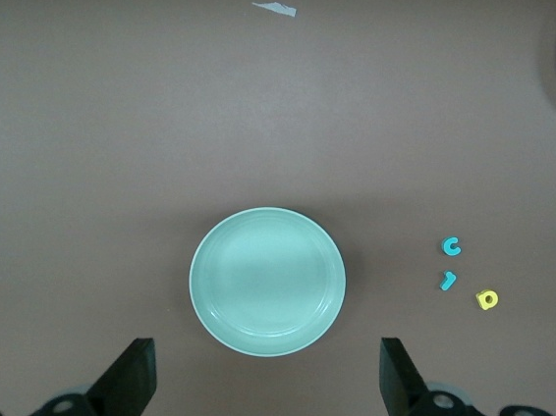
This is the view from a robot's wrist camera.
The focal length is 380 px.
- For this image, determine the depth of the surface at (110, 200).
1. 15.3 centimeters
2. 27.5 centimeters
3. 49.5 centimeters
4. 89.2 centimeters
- 3
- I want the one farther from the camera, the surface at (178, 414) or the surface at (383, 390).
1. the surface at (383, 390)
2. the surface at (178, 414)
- 2
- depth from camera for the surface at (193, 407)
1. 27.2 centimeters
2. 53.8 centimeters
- 2
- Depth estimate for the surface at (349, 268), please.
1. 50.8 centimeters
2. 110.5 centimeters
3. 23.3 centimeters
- 1
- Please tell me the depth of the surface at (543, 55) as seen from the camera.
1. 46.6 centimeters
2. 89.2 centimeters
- 1
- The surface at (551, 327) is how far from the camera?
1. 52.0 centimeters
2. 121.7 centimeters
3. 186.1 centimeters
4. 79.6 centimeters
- 1
